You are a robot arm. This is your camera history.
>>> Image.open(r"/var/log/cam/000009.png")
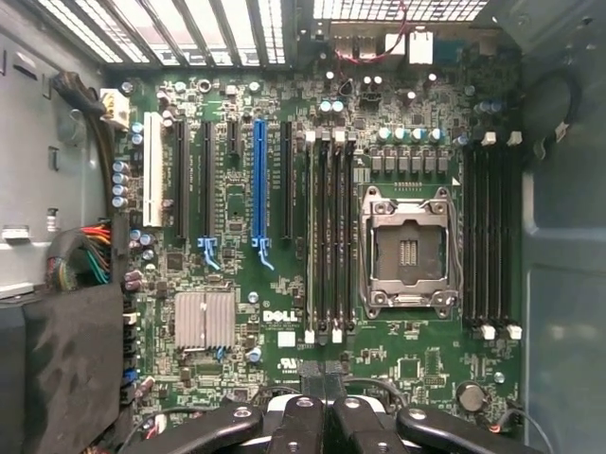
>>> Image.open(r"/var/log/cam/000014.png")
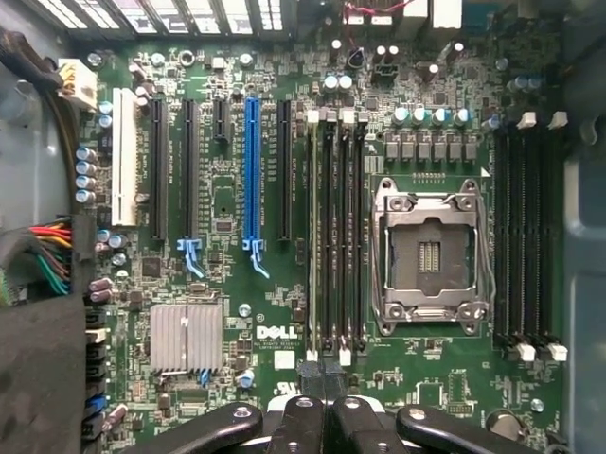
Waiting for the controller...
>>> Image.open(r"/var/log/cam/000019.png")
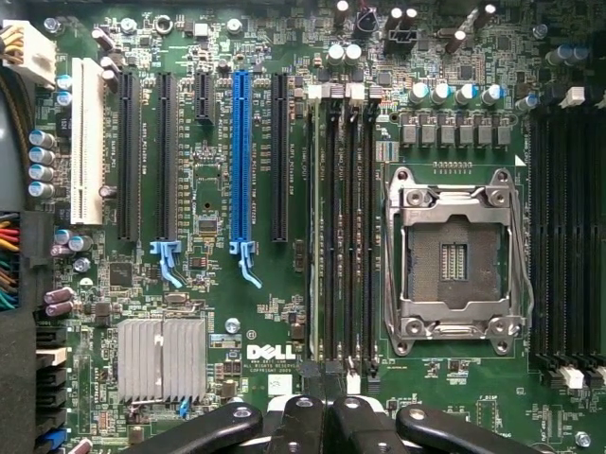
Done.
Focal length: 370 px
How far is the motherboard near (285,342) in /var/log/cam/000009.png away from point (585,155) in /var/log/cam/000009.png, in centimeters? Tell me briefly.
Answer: Straight line: 24.3cm.
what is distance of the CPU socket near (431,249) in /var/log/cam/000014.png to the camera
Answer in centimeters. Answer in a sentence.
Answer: It's 24.5cm away.
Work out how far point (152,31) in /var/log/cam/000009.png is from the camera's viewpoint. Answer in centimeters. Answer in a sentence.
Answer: I'd estimate 23.8cm.
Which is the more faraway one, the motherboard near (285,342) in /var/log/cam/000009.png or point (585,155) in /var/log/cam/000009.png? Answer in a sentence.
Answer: The motherboard near (285,342) in /var/log/cam/000009.png is the more distant one.
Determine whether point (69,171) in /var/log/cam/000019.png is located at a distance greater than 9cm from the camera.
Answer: yes
